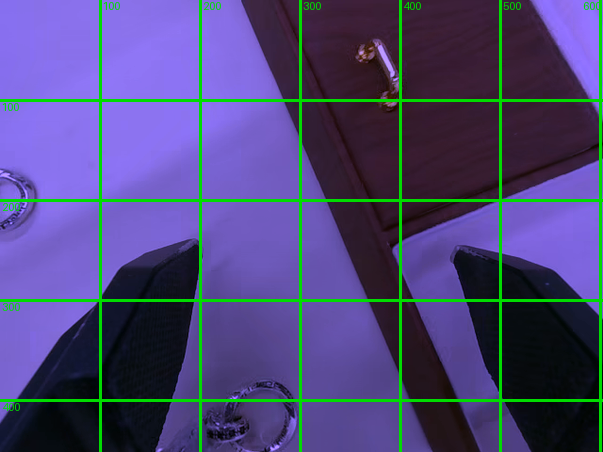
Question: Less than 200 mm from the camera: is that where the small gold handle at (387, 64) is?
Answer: Yes.

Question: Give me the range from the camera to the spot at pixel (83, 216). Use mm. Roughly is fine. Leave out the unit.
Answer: 111

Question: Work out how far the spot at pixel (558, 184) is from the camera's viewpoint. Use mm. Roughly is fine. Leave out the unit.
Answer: 123

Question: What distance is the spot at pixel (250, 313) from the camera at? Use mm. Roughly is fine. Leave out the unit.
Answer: 108

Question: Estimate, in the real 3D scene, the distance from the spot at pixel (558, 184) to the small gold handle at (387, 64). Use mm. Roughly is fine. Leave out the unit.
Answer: 74

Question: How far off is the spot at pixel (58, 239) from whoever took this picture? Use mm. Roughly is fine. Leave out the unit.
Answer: 109

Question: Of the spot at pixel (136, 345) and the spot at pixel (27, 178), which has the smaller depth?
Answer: spot at pixel (136, 345)

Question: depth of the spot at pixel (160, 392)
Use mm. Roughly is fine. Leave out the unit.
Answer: 73

